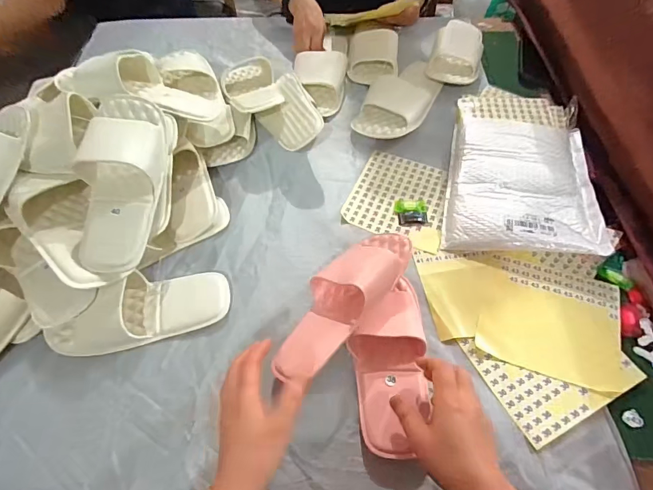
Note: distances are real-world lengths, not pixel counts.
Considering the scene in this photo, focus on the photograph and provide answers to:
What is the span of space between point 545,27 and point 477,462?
31.42 inches

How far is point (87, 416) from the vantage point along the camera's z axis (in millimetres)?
466

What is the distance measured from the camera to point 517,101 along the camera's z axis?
706mm

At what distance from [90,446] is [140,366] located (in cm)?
9.8

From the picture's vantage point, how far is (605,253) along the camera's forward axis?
1.703ft

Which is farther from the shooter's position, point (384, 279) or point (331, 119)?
point (331, 119)

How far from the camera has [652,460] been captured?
1.388ft

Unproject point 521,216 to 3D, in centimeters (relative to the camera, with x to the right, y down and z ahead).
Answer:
(28.3, -4.2, 56.7)

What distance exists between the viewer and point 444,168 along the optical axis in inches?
26.16

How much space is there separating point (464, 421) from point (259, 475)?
192 mm

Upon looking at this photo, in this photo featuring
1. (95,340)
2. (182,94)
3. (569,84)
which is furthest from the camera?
(569,84)

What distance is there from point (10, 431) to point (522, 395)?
61.2 cm

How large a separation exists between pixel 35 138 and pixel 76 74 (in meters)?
0.119

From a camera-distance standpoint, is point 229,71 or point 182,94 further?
point 229,71

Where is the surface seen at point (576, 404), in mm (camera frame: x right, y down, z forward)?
(291, 186, 453)

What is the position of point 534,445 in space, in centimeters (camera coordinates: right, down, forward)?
(23.0, 22.2, 43.1)

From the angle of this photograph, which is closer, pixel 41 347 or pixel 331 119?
pixel 41 347

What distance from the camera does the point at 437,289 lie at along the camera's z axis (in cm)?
53.9

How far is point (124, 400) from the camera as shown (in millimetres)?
472

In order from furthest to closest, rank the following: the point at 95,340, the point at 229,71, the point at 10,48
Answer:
1. the point at 10,48
2. the point at 229,71
3. the point at 95,340

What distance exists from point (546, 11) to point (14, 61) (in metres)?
1.146

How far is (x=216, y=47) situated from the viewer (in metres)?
0.883

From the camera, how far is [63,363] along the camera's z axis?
1.604ft
